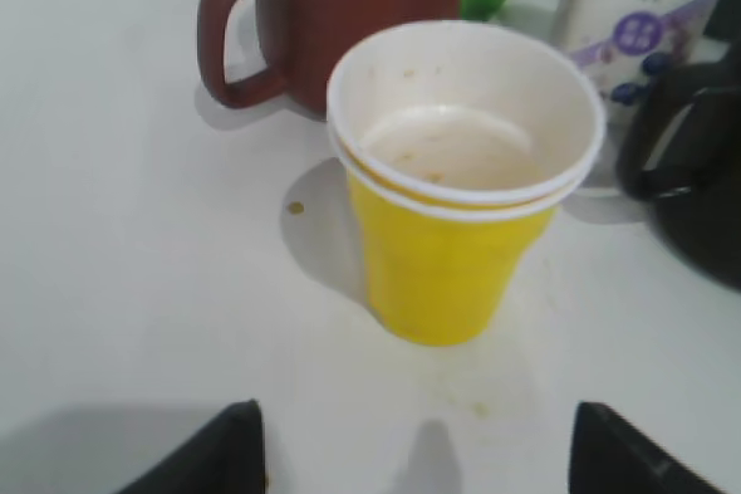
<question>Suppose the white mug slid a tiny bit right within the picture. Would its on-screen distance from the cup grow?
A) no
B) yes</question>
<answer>B</answer>
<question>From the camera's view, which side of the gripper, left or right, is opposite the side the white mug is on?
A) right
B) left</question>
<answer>B</answer>
